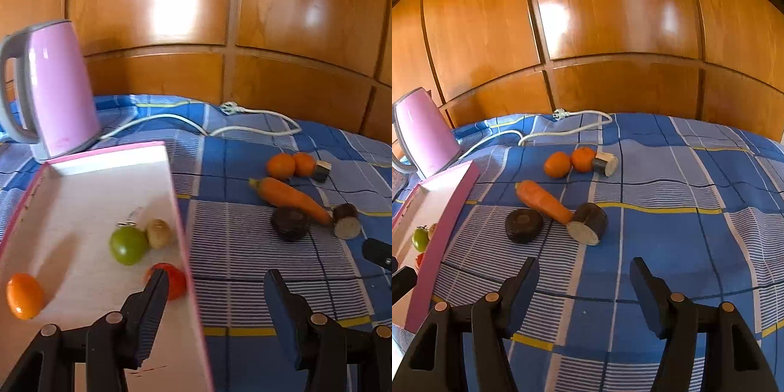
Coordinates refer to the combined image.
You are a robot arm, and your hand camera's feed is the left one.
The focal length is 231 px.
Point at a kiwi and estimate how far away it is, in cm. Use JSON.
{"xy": [158, 233], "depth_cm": 18.7}
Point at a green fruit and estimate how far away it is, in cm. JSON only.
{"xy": [128, 246], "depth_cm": 16.9}
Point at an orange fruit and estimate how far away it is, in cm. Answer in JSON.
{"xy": [24, 296], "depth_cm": 12.3}
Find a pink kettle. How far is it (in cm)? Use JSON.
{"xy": [48, 90], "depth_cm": 23.8}
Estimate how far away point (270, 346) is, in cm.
14.5
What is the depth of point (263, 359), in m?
0.137
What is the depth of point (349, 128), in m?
0.516
